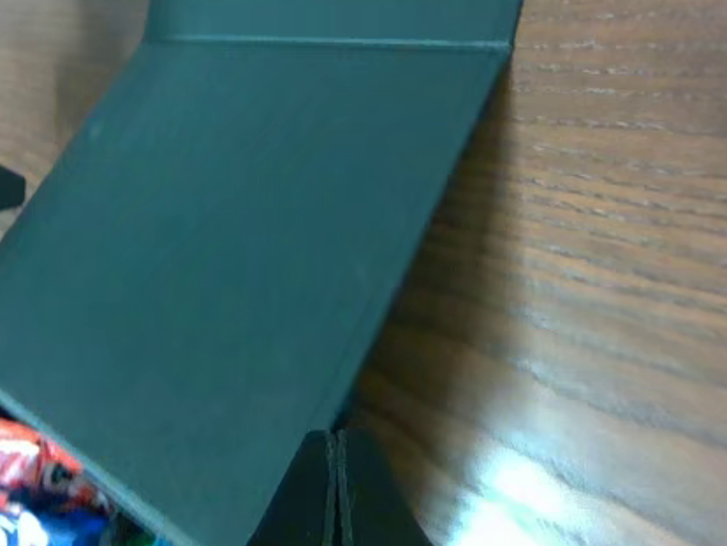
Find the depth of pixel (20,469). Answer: 24.5 cm
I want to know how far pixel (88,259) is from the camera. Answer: 22.8 cm
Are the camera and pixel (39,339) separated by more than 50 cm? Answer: Nope
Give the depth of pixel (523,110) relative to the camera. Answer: 19.1 cm
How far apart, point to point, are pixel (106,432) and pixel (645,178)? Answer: 18.6 cm
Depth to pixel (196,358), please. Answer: 18.4 cm
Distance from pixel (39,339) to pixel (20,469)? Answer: 7.2 cm
